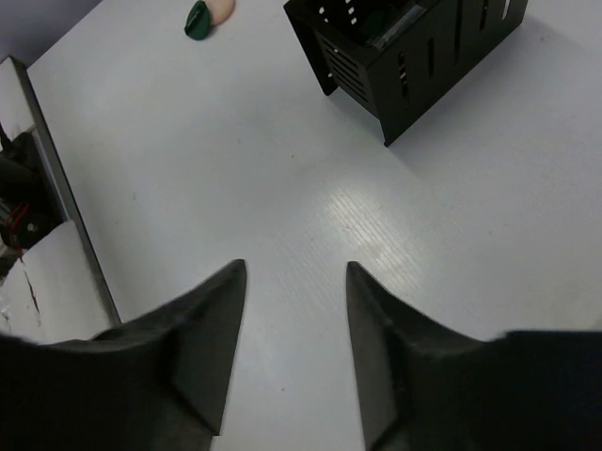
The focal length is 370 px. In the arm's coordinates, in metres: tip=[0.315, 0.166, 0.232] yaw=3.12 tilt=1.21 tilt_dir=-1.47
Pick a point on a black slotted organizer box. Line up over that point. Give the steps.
Black slotted organizer box: pixel (396, 54)
Where the gripper would land: (373, 313)
Error right in the picture ≈ 0.044 m
Error up in the picture ≈ 0.182 m
Picture right, in the arm's axes = (cos(yaw), sin(yaw)) = (cos(3.12), sin(3.12)) = (-1.000, 0.022)
Picture up, in the arm's axes = (-sin(yaw), cos(yaw)) = (-0.022, -1.000)
Move = error right * picture right + error up * picture up = 0.044 * (-1.000, 0.022) + 0.182 * (-0.022, -1.000) = (-0.048, -0.181) m
Goal = tip + move = (0.315, 0.166) + (-0.048, -0.181) = (0.267, -0.015) m
Distance to move = sqrt((-0.048)^2 + (-0.181)^2) = 0.187 m
Lined up before moving (within 0.02 m)? 0.187 >= 0.02, so no
